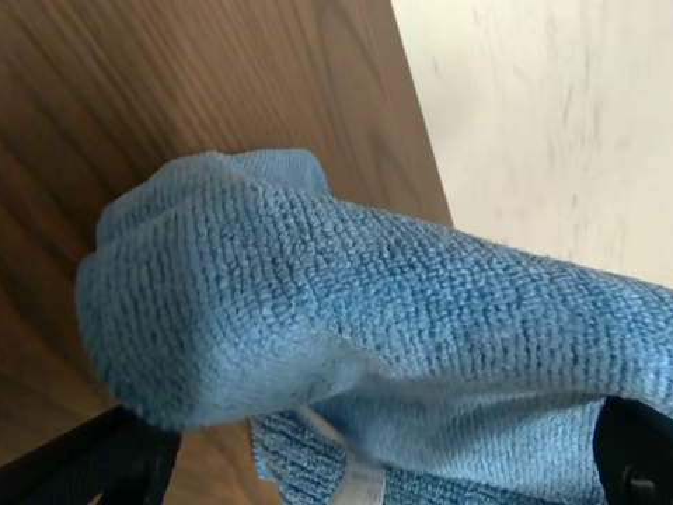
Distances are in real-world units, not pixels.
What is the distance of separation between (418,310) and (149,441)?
56 mm

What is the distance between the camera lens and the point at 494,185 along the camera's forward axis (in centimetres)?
48.8

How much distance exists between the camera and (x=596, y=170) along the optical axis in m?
0.44

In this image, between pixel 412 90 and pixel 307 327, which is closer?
pixel 307 327

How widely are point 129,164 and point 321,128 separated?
5.26 inches

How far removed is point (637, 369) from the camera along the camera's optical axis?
77mm

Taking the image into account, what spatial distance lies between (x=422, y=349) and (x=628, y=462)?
0.142 feet

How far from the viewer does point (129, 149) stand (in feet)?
0.56

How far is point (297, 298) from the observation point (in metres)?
0.08

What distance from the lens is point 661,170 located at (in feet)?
1.36

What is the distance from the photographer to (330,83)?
0.29 metres

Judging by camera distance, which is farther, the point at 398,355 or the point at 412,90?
the point at 412,90

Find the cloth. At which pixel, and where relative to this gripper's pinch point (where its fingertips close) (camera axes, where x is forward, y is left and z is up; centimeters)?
(393, 309), offset (-1.3, -0.2, 2.4)

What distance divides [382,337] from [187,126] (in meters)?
0.15

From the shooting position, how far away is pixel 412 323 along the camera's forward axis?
0.08 m

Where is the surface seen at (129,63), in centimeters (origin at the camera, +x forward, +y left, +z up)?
(17.1, 7.4, 6.8)

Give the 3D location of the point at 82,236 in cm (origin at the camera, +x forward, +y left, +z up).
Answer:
(15.8, 8.3, 0.5)

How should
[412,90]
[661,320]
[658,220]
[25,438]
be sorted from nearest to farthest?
[661,320]
[25,438]
[412,90]
[658,220]
